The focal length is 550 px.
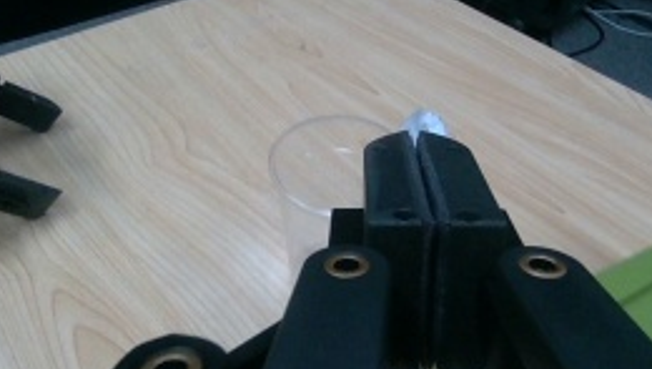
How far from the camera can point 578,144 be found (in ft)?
1.39

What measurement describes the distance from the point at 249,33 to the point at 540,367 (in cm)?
49.3

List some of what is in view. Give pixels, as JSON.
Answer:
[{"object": "packet", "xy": [427, 121]}]

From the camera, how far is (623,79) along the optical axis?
158.3cm

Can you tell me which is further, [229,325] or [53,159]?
[53,159]

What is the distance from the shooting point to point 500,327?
0.07 metres

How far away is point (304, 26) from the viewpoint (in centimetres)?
53.1

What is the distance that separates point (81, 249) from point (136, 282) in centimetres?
4.4

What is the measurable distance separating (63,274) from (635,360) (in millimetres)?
324

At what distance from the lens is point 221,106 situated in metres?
0.44

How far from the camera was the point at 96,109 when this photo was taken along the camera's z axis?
0.43 m

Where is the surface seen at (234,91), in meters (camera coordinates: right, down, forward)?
(-0.075, -0.077, 0.451)

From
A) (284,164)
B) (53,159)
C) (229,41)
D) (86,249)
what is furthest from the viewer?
(229,41)

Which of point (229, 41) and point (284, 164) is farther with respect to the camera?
point (229, 41)

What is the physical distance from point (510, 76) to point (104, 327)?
15.16 inches

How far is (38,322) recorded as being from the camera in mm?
300

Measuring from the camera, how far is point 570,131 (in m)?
0.44

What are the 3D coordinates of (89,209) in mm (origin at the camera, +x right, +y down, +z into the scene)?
(-150, 15, 356)
